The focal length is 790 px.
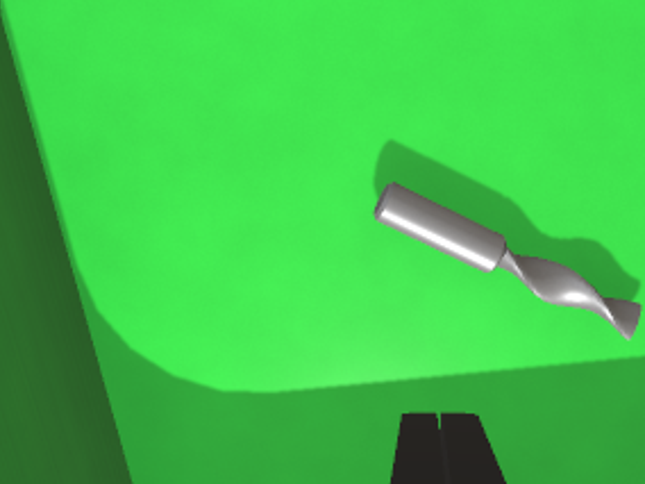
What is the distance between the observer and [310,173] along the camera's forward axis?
23.9cm

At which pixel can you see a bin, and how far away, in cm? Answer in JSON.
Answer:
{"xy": [534, 35], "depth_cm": 21.8}

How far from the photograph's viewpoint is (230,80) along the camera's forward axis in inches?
9.04

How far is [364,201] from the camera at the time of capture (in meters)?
0.241

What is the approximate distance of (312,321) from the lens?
25.8 cm

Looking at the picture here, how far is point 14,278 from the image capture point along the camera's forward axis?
22.1cm

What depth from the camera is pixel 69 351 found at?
0.249 m
